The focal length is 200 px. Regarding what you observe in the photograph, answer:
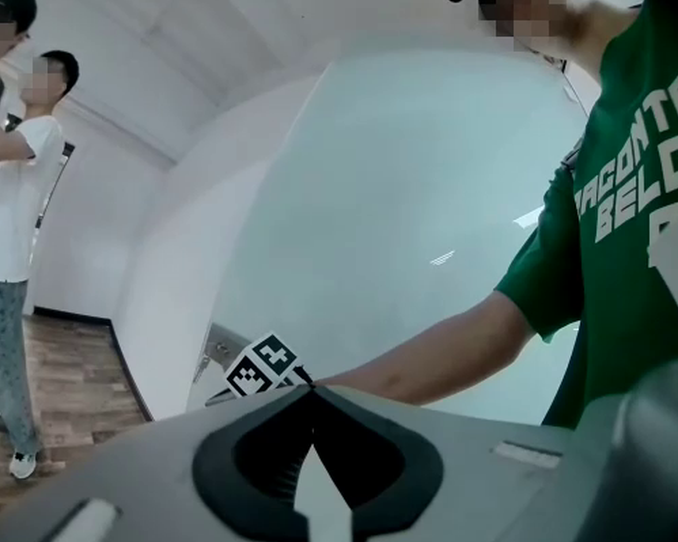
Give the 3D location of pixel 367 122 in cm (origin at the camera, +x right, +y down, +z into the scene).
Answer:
(10.6, -49.8, 61.8)

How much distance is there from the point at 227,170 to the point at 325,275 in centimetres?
99.1

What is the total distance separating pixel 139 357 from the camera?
0.96m

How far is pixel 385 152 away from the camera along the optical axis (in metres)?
0.56

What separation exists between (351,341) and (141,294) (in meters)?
1.66

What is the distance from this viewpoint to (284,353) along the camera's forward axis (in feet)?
0.88

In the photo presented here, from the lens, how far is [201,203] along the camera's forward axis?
1.04 meters

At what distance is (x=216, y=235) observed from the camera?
0.87 meters

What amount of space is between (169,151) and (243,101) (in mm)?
936

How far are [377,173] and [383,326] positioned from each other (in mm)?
407

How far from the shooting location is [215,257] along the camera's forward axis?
0.83 meters

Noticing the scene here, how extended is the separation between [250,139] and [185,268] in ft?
2.75

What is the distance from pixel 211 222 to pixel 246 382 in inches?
38.27

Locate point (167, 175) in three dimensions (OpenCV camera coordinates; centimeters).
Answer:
(-177.3, -106.2, 164.4)

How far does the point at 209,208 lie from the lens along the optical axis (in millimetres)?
977

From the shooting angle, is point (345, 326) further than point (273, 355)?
Yes

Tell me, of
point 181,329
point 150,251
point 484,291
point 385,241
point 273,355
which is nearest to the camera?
point 273,355

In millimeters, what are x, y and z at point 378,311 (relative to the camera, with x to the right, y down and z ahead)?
(87, 88, 440)

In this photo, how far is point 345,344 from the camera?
44.1 centimetres

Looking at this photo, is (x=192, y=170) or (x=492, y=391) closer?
(x=492, y=391)

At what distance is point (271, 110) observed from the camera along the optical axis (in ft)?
3.49

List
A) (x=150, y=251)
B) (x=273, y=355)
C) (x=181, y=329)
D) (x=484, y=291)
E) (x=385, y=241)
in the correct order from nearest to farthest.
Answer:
1. (x=273, y=355)
2. (x=484, y=291)
3. (x=385, y=241)
4. (x=181, y=329)
5. (x=150, y=251)

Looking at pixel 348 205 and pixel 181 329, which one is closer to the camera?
pixel 348 205
